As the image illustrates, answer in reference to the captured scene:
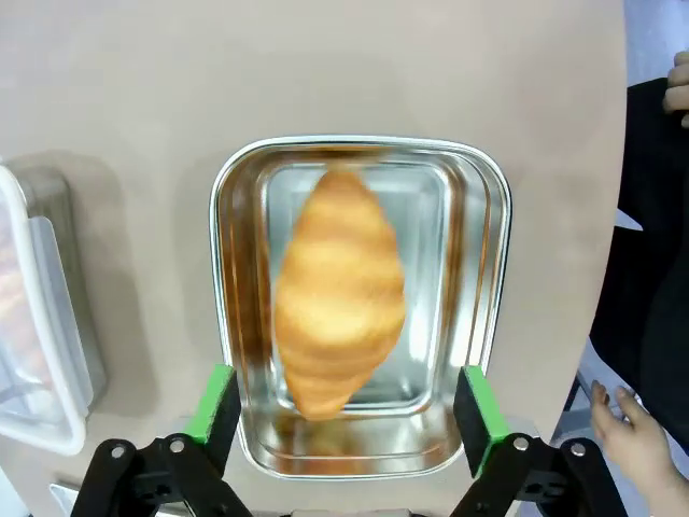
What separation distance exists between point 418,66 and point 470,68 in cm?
3.0

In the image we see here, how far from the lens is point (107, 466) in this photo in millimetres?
74

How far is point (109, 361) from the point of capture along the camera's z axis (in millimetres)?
239

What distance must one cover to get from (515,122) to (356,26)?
4.00 inches

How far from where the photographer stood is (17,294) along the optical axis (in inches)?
7.03

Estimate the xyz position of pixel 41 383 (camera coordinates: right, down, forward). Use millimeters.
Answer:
(-243, 94, 234)

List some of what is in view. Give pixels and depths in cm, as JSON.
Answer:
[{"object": "bread", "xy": [338, 288], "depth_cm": 17.0}]

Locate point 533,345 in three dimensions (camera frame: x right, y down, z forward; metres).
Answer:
(0.129, 0.054, 0.242)

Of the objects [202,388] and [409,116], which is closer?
[409,116]

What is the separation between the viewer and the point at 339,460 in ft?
0.709

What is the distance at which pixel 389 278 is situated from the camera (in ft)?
0.586

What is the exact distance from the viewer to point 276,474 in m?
0.200

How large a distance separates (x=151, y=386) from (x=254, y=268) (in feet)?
0.420

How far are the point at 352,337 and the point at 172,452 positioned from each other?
10.2 cm

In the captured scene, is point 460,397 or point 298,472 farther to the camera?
point 298,472

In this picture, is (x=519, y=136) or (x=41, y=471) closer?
(x=519, y=136)

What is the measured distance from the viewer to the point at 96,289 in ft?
0.726

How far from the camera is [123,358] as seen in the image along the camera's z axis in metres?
0.238
